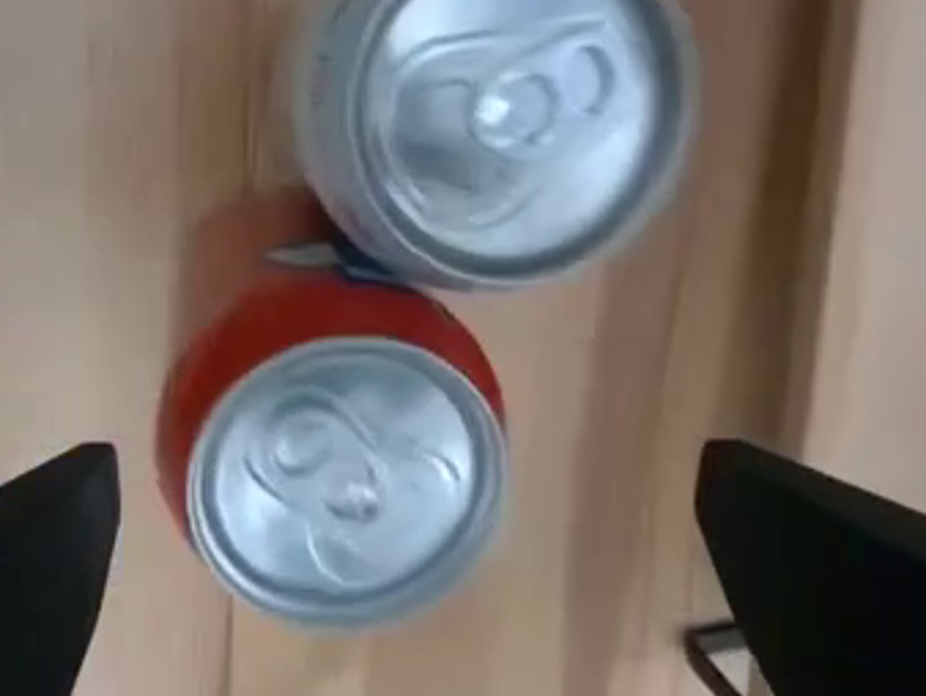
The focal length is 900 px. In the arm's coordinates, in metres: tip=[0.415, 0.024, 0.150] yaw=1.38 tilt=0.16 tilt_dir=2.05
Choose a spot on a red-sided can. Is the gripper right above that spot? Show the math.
Red-sided can: at (332, 448)
Where the gripper would land: (374, 375)
Offset right in the image ≈ -0.007 m
Offset up in the image ≈ -0.012 m
Image right, in the arm's axes = (cos(yaw), sin(yaw)) = (cos(1.38), sin(1.38)) = (0.190, 0.982)
Image up, in the arm's axes = (-sin(yaw), cos(yaw)) = (-0.982, 0.190)
Move = offset right × image right + offset up × image up = -0.007 × (0.190, 0.982) + (-0.012) × (-0.982, 0.190) = (0.010, -0.009) m
Goal = tip + move = (0.415, 0.024) + (0.010, -0.009) = (0.425, 0.015) m
Distance to move = √(0.010² + (-0.009)²) = 0.013 m
Lined up (within 0.02 m)? 0.013 < 0.02, so yes
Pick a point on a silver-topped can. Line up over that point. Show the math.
Silver-topped can: at (491, 56)
Where the gripper would land: (374, 375)
Offset right in the image ≈ 0.016 m
Offset up in the image ≈ 0.051 m
Image right, in the arm's axes = (cos(yaw), sin(yaw)) = (cos(1.38), sin(1.38)) = (0.190, 0.982)
Image up, in the arm's axes = (-sin(yaw), cos(yaw)) = (-0.982, 0.190)
Move = offset right × image right + offset up × image up = 0.016 × (0.190, 0.982) + 0.051 × (-0.982, 0.190) = (-0.047, 0.025) m
Goal = tip + move = (0.415, 0.024) + (-0.047, 0.025) = (0.368, 0.049) m
Distance to move = √((-0.047)² + 0.025²) = 0.053 m
Lined up before moving (within 0.02 m)? 0.053 ≥ 0.02, so no
